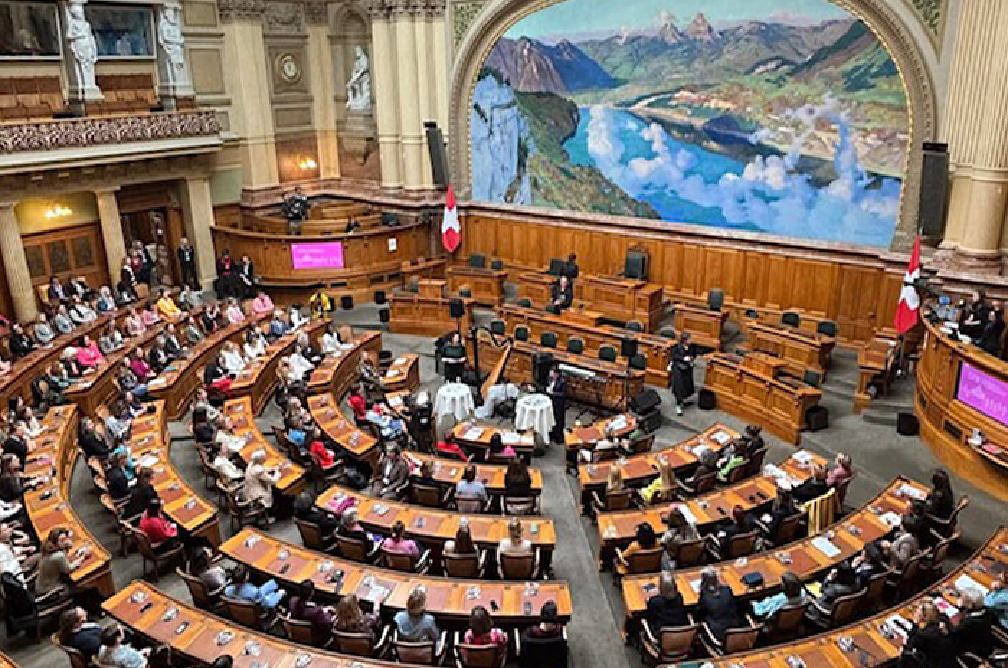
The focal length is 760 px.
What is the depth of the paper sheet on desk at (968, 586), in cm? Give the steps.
Edge pixels: (956, 579), (982, 595)
True size ~ 32.5 cm
Apparent size = sqrt((982 - 956)**2 + (595 - 579)**2) = 31 px
Distance = focal length * true size / apparent size = 760 * 32.5 / 31 = 796.8 cm
